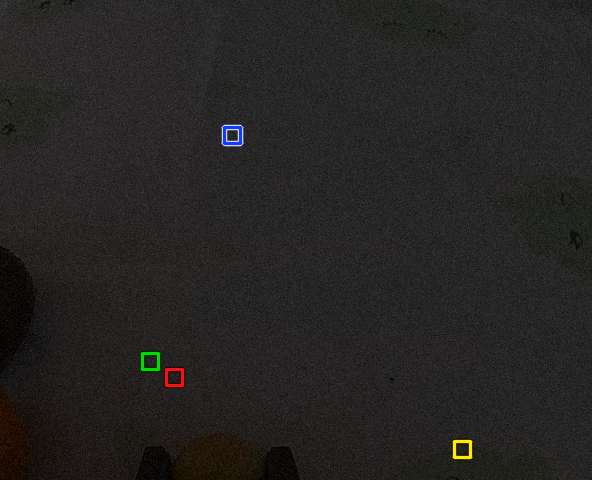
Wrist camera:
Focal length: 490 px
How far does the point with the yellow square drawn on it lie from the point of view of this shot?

124 millimeters

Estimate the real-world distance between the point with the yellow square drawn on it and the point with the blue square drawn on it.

128 millimeters

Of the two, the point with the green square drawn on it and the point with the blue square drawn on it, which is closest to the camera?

the point with the green square drawn on it

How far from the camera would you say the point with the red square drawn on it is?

129 millimeters

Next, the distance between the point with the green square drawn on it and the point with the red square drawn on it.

9 millimeters

